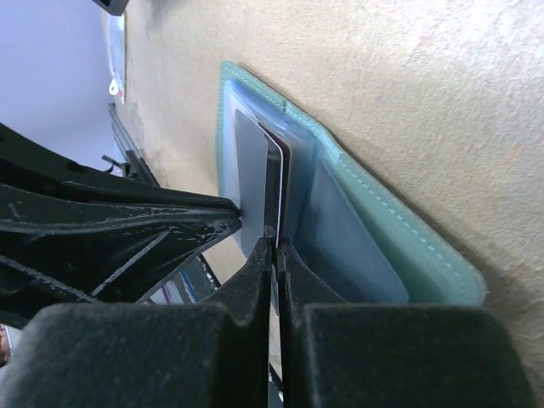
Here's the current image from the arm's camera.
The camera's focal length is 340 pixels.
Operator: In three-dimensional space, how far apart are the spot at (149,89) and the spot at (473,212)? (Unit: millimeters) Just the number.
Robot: 362
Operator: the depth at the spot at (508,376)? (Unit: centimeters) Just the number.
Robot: 3.0
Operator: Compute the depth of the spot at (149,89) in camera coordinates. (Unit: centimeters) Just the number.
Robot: 36.2
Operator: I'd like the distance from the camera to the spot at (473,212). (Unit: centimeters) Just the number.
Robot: 8.4
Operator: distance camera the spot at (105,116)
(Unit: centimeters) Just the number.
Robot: 67.4
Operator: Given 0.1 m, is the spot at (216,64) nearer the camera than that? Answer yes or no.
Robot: No
